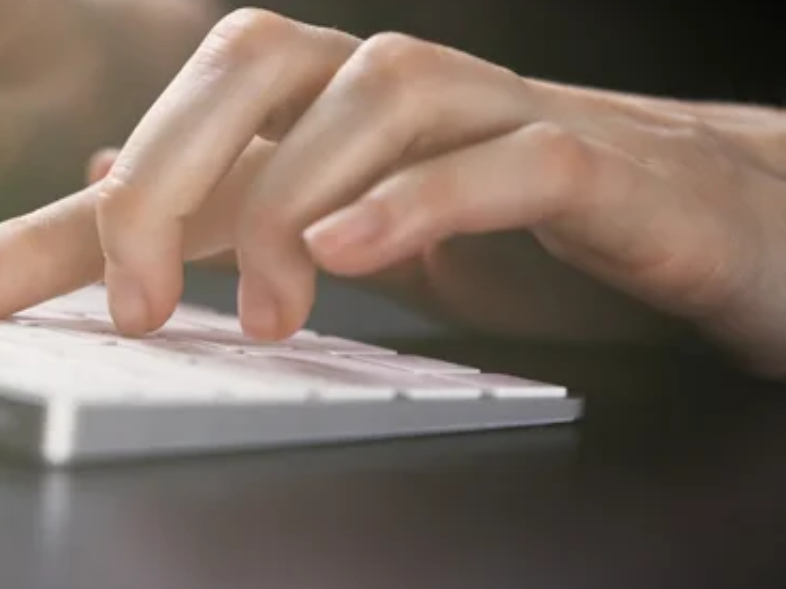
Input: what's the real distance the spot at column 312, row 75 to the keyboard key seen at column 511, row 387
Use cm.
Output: 5.0 centimetres
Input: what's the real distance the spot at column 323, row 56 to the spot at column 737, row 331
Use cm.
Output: 8.0 centimetres
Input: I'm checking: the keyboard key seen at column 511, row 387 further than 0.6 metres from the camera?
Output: no
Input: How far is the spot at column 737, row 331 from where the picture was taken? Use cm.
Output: 34.0 centimetres
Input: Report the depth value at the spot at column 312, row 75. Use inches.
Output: 12.0 inches
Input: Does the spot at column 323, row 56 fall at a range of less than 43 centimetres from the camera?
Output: yes
